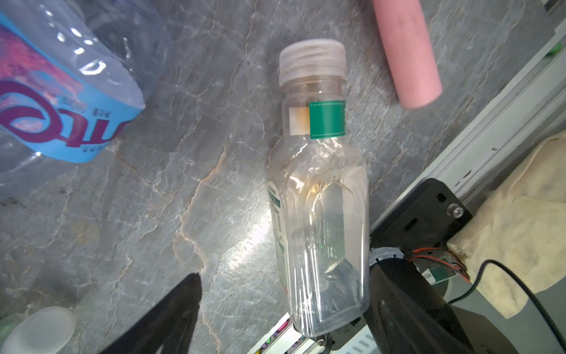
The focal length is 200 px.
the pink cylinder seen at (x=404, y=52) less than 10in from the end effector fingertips Yes
